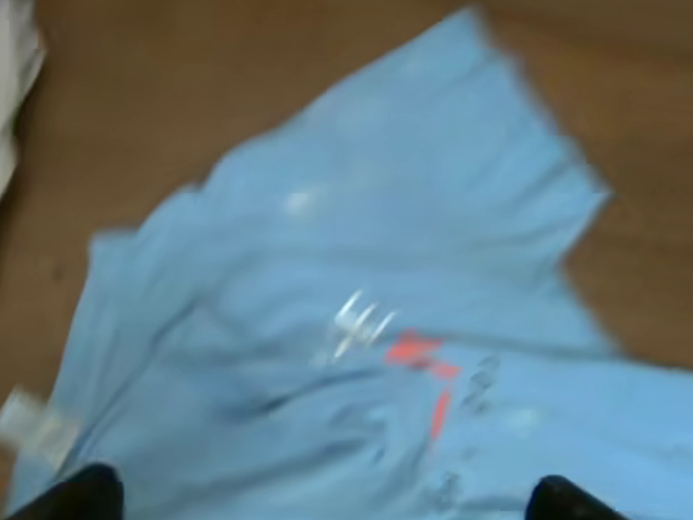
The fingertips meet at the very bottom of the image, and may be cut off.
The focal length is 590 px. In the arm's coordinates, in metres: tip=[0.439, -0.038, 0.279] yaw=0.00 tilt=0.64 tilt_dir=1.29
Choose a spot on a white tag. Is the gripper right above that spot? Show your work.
White tag: pixel (31, 430)
Going straight down, the gripper lands at: (235, 408)
Gap right in the picture ≈ -0.120 m
Gap up in the picture ≈ -0.013 m
Picture right, in the arm's axes = (cos(yaw), sin(yaw)) = (cos(0.00), sin(0.00)) = (1.000, 0.000)
Picture up, in the arm's axes = (-sin(yaw), cos(yaw)) = (0.000, 1.000)
Move = gap right × picture right + gap up × picture up = -0.120 × (1.000, 0.000) + (-0.013) × (0.000, 1.000) = (-0.120, -0.013) m
Target = tip + move = (0.439, -0.038) + (-0.120, -0.013) = (0.319, -0.051) m
Length of the move = √((-0.120)² + (-0.013)²) = 0.121 m
Lined up (within 0.02 m)? 0.121 ≥ 0.02, so no
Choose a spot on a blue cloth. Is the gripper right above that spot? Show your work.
Blue cloth: pixel (405, 206)
Going straight down, the gripper lands at: (235, 408)
Gap right in the picture ≈ 0.113 m
Gap up in the picture ≈ 0.138 m
Picture right, in the arm's axes = (cos(yaw), sin(yaw)) = (cos(0.00), sin(0.00)) = (1.000, 0.000)
Picture up, in the arm's axes = (-sin(yaw), cos(yaw)) = (0.000, 1.000)
Move = gap right × picture right + gap up × picture up = 0.113 × (1.000, 0.000) + 0.138 × (0.000, 1.000) = (0.113, 0.138) m
Target = tip + move = (0.439, -0.038) + (0.113, 0.138) = (0.552, 0.100) m
Length of the move = √(0.113² + 0.138²) = 0.178 m
Lined up (within 0.02 m)? 0.178 ≥ 0.02, so no
